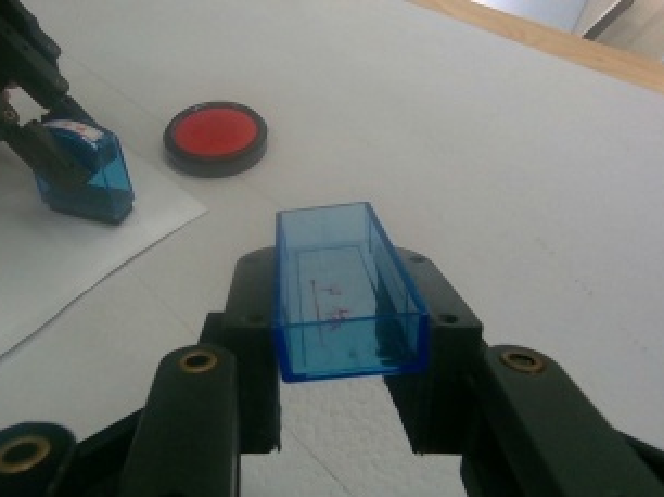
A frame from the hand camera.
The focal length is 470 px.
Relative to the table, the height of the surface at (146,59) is 0 cm.
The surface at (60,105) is 5 cm above the table.
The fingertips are 11 cm off the table.
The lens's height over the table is 20 cm.
